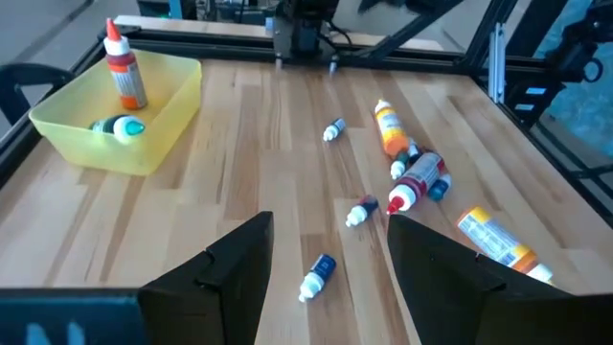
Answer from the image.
If the robot picked up the yellow tray located at [83, 103], would it need to carry it left or right to reach the orange-labelled bottle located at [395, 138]?
Answer:
Right.
i'm wondering: would 0.6 m forward leave the fingertips short of the yellow tray located at [83, 103]? Answer yes or no.
Answer:
No.
